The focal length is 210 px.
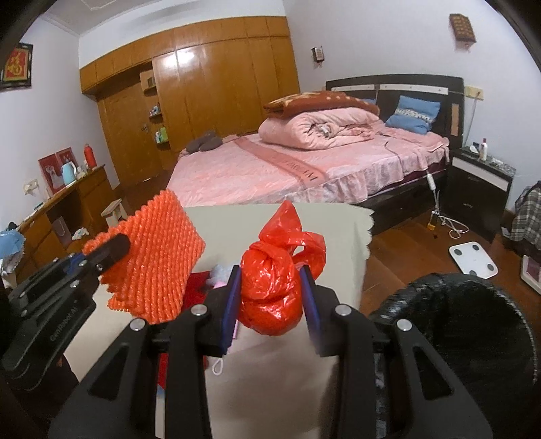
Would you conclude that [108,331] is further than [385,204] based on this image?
No

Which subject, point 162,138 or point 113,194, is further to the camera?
point 162,138

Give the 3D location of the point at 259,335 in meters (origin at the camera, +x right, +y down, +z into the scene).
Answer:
(-0.014, 0.144, 0.235)

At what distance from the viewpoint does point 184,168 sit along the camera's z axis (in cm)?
130.8

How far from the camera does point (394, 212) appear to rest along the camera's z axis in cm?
106.8

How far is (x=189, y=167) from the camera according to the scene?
1.276 metres

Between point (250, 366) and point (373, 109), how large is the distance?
1498 millimetres

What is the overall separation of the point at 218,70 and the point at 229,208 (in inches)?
121.76

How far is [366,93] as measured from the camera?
1.748 metres

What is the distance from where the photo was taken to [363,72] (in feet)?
5.512

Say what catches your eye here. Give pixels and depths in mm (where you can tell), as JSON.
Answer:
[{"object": "beige table", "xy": [281, 371], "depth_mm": 188}, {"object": "black-lined trash bin", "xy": [456, 324]}, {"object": "knotted red plastic bag", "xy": [274, 280], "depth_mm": 101}]

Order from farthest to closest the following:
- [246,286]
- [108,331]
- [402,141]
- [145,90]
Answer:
[145,90] > [402,141] > [108,331] > [246,286]

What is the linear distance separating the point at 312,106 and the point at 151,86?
2.877m

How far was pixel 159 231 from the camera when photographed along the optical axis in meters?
0.187

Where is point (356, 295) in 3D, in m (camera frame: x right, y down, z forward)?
(0.126, 0.108, 0.273)

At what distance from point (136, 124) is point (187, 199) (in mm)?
3248

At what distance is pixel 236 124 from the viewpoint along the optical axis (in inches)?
118.36

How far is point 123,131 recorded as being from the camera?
107.84 inches
